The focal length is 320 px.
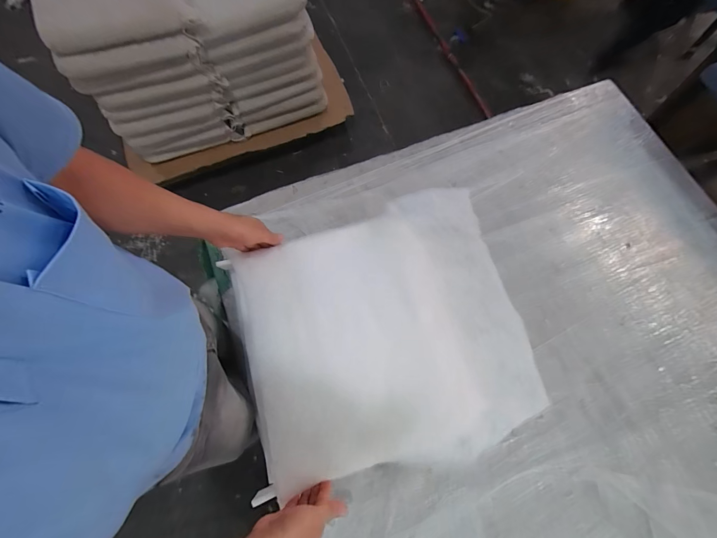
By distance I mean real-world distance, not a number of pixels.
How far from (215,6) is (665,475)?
190.4cm

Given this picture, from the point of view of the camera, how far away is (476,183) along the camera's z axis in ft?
2.615

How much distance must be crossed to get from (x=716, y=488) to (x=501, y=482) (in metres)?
0.399

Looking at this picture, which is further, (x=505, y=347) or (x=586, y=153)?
(x=586, y=153)

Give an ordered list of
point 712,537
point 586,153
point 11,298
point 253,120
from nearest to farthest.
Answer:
point 11,298 → point 712,537 → point 586,153 → point 253,120

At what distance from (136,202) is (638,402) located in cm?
97.3

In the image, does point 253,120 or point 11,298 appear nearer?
point 11,298

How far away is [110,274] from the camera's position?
264 millimetres

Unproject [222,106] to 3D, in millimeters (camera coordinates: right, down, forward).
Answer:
(-557, -661, 1292)

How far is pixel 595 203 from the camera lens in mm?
787

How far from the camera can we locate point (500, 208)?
0.782 metres

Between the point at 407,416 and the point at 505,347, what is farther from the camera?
the point at 505,347

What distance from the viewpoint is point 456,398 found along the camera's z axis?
23.38 inches

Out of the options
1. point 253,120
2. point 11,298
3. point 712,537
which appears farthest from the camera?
point 253,120

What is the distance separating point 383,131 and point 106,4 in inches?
43.84

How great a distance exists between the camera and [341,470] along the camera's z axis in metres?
0.557

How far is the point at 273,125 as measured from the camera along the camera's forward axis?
58.07 inches

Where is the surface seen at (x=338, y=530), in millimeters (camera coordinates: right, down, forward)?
(-37, 484, 586)

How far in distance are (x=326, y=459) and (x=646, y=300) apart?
2.511ft

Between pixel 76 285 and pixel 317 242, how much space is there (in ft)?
1.565

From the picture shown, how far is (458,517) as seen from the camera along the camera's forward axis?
584 millimetres

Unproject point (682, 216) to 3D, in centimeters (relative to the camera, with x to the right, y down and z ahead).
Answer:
(79.2, -12.9, 77.5)

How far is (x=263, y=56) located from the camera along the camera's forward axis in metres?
1.182
